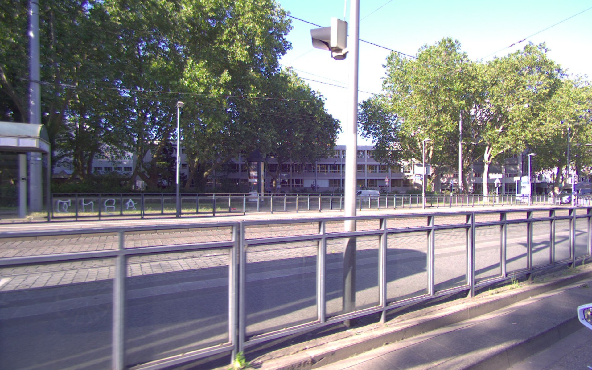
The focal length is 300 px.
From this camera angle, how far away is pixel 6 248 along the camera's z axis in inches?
277

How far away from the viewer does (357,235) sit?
30.9 ft

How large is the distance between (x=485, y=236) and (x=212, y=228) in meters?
8.24

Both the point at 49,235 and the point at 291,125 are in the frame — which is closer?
the point at 49,235

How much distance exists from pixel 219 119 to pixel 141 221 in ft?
47.4

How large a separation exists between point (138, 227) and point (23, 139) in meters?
4.11

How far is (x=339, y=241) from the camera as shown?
28.3ft

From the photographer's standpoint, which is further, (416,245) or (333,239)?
(333,239)

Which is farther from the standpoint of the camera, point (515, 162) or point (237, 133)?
point (515, 162)

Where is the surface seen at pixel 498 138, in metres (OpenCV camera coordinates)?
(25.60, -5.97, 38.91)

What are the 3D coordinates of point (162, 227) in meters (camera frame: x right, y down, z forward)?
(-4.46, 1.26, 9.93)

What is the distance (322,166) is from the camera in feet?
231

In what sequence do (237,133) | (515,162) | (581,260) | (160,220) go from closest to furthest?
(581,260), (160,220), (237,133), (515,162)

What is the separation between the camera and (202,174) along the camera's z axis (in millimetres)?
30848

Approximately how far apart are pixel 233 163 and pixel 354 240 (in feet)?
208

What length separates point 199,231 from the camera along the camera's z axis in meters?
9.94

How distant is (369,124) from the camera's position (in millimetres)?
42191

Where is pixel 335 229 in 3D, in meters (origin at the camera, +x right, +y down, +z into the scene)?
(1.33, 1.45, 10.86)

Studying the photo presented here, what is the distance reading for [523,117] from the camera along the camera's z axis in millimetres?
41482

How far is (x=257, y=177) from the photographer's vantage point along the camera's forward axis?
27583mm

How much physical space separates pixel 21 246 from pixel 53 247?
100 centimetres

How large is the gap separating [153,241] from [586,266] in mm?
9329

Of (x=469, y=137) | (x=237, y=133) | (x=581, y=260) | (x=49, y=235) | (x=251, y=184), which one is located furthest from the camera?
(x=469, y=137)
